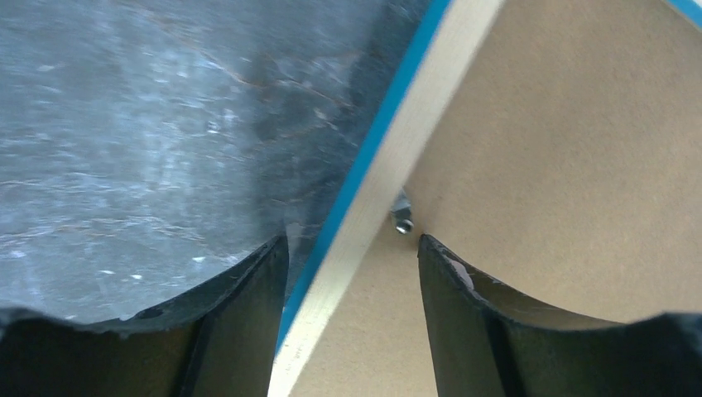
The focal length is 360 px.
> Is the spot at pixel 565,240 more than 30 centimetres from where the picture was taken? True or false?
false
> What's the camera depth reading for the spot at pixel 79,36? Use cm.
The image puts the spot at pixel 79,36 at a depth of 11 centimetres.
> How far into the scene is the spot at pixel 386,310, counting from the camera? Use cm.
The spot at pixel 386,310 lies at roughly 18 centimetres from the camera.
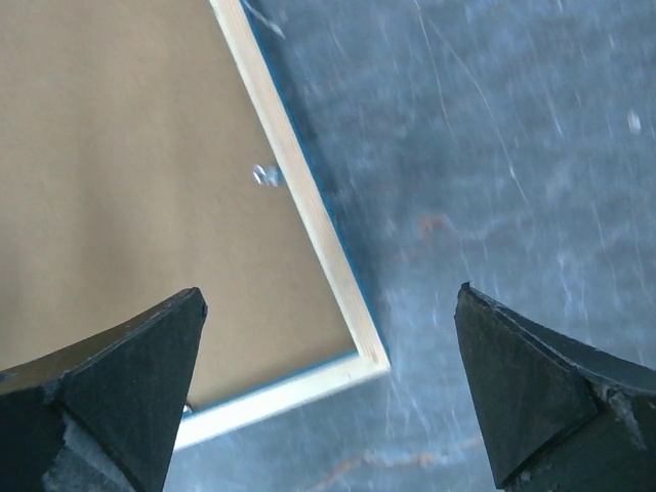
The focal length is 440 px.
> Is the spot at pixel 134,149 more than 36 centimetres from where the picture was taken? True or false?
false
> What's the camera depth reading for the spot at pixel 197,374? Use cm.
The image puts the spot at pixel 197,374 at a depth of 27 centimetres.
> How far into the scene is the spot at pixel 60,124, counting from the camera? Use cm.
The spot at pixel 60,124 lies at roughly 26 centimetres from the camera.
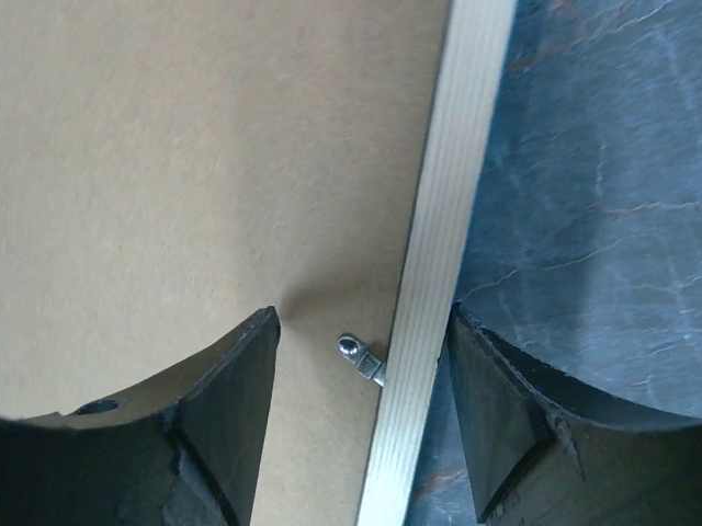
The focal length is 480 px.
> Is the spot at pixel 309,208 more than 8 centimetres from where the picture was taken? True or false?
true
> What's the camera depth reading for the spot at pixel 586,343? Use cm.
The image puts the spot at pixel 586,343 at a depth of 14 centimetres.
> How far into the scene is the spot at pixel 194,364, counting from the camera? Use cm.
The spot at pixel 194,364 lies at roughly 10 centimetres from the camera.
